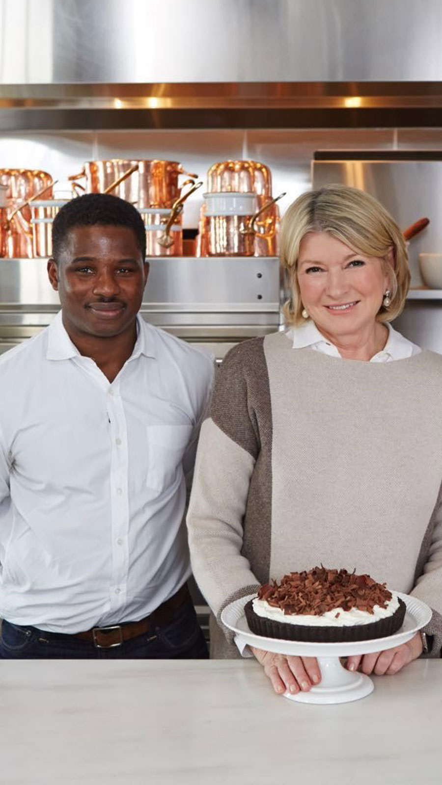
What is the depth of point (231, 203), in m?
2.617
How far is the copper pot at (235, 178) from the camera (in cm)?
277.3
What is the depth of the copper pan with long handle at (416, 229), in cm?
283.6
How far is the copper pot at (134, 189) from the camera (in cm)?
269.9
